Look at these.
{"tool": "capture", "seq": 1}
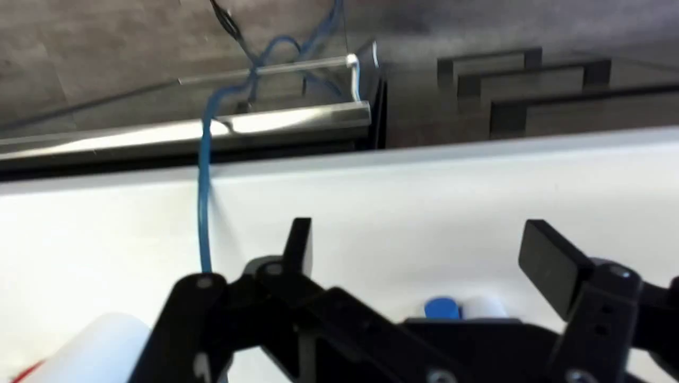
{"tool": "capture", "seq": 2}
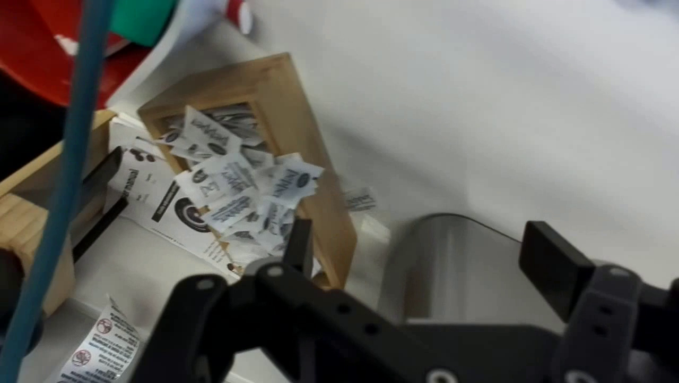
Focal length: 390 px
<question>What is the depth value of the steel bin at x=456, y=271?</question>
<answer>It's about 10.6 in away.</answer>
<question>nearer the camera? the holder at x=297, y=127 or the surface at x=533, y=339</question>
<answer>It's the surface at x=533, y=339.</answer>
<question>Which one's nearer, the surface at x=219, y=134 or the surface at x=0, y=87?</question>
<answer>The surface at x=219, y=134 is the nearer one.</answer>
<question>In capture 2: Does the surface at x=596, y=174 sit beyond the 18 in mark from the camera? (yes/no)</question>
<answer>no</answer>
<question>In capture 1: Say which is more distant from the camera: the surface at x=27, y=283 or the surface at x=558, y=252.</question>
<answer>That would be the surface at x=27, y=283.</answer>
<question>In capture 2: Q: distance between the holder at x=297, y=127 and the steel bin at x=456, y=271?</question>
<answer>About 5.8 in, straight-line.</answer>
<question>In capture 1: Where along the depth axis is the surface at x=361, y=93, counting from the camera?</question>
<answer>Around 14.6 in.</answer>
